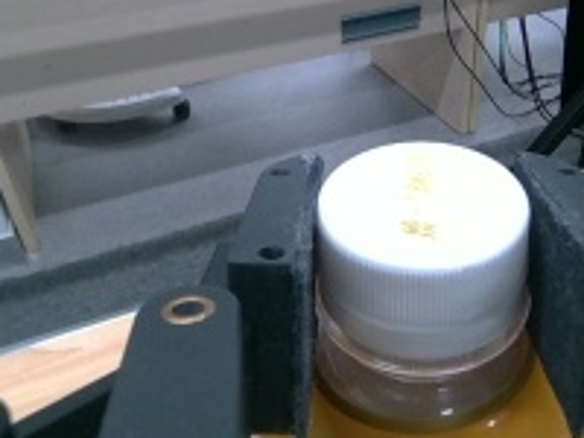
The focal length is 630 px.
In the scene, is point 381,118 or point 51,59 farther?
point 381,118

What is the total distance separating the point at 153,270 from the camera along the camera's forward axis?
1.407 metres

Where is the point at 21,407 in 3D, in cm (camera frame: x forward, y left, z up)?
(41.3, 16.4, -11.5)

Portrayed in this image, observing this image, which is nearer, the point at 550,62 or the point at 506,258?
the point at 506,258

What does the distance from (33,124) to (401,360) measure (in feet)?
6.724

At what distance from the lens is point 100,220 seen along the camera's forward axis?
155.4 cm

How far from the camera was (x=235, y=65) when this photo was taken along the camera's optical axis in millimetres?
1407

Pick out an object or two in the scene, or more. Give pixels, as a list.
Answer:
- white cap (424, 243)

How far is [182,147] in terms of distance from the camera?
1793mm

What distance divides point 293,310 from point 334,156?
5.401ft

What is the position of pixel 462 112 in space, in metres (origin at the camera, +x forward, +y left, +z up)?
(1.727, -0.482, 0.299)

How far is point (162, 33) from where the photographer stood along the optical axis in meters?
1.312

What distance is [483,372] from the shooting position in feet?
0.267

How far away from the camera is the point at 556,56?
5.919ft

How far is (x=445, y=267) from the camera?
7.4 cm

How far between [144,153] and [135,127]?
0.161 metres

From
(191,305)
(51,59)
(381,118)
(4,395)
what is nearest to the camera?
(191,305)

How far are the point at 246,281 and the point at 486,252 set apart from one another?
29 mm
